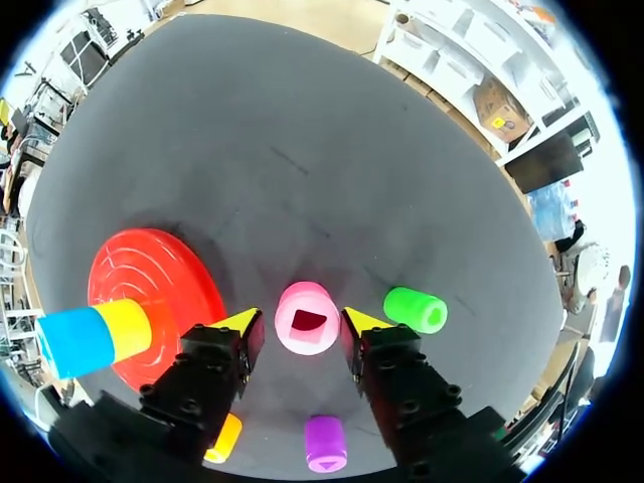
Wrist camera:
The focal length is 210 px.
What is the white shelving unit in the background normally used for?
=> It is used for storing things.
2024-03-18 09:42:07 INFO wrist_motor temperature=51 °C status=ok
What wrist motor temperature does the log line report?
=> 51 °C
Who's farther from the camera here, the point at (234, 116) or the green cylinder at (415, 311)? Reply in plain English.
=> Seen from the camera, of the point at (234, 116) and the green cylinder at (415, 311) the further one is the point at (234, 116).
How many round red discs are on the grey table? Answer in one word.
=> One
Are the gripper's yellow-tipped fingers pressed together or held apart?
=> Held apart
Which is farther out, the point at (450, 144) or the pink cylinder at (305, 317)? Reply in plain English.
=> Given the point at (450, 144) and the pink cylinder at (305, 317), the farther one from the lens is the point at (450, 144).
